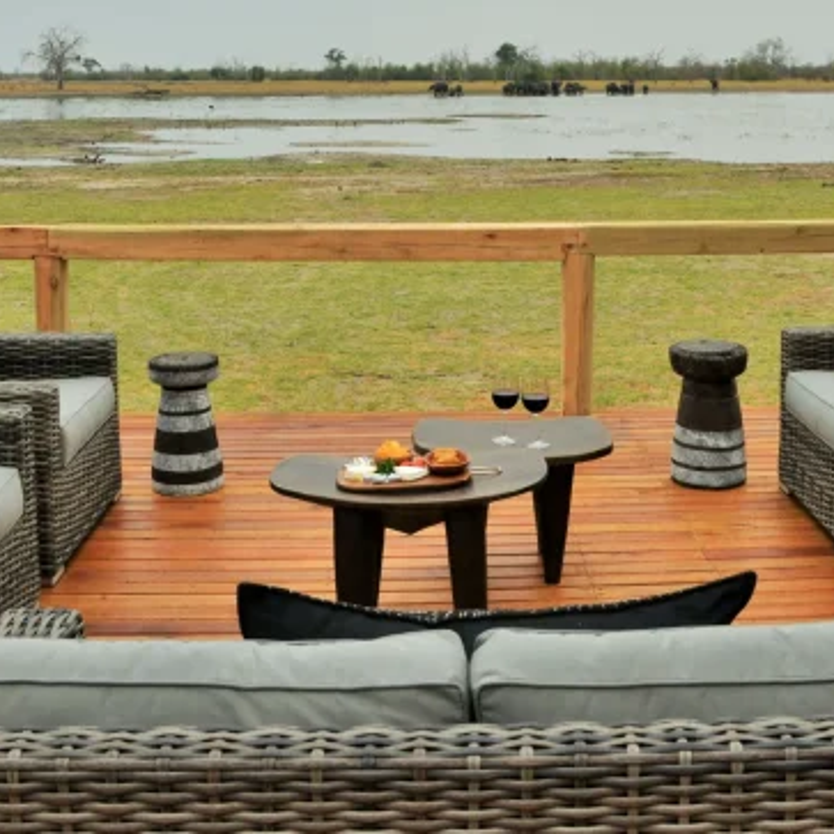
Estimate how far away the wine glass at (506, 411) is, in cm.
415.2
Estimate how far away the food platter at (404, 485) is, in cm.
339.6
